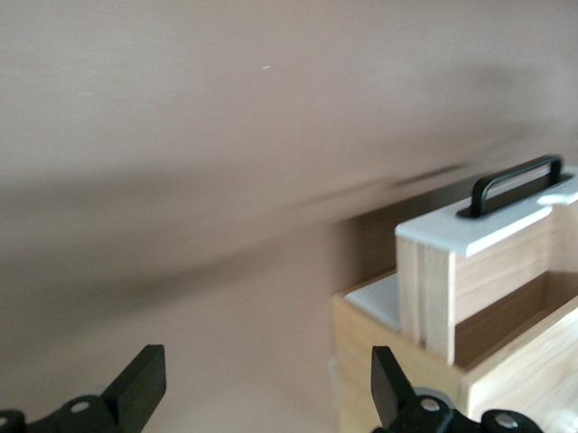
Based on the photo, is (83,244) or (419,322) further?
(419,322)

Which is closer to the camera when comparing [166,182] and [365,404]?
[166,182]

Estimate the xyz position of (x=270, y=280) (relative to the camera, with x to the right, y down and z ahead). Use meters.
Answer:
(-0.025, 0.071, 0.414)

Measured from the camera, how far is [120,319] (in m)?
0.33

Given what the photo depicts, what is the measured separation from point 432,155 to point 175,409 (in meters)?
0.48

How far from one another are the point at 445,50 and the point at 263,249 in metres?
0.38

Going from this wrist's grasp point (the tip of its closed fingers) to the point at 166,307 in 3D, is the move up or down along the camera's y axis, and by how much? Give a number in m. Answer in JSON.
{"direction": "down", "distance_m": 0.025}

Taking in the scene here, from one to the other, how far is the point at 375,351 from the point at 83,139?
0.27 metres

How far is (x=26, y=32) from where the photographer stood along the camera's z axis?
247 millimetres

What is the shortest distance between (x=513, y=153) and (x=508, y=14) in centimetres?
23.3

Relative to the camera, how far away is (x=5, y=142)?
25.5cm

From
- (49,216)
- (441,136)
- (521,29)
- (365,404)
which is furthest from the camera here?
(521,29)

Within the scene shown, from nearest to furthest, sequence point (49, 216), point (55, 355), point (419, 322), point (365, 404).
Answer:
point (49, 216), point (55, 355), point (419, 322), point (365, 404)

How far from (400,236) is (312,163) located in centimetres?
13.0

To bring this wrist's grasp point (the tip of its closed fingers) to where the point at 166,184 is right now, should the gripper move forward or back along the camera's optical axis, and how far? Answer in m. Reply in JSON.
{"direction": "forward", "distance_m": 0.160}

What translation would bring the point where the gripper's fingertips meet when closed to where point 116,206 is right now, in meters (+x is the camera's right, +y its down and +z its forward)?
(-0.143, -0.075, 0.141)

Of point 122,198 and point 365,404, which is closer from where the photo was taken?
point 122,198

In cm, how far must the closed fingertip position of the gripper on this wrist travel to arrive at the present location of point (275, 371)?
31.6

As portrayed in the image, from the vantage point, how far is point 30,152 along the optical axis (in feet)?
0.87

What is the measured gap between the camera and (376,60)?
42.1 cm

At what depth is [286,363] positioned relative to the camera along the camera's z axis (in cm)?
45.9

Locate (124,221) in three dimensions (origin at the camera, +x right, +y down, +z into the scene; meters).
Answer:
(-0.150, 0.001, 0.311)

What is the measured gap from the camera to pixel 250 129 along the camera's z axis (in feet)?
1.17

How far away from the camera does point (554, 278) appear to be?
0.53m

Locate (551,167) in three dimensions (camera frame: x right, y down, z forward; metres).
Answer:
(0.321, -0.066, 0.429)

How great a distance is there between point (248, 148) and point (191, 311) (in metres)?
0.18

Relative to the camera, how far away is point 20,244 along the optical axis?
10.79 inches
